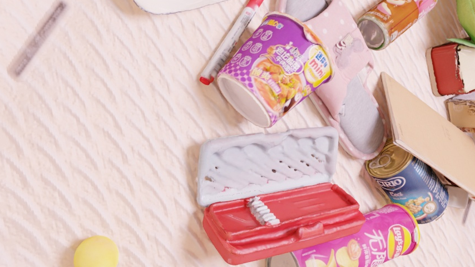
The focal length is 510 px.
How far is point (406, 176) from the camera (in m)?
0.694
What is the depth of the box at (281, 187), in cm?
58.9
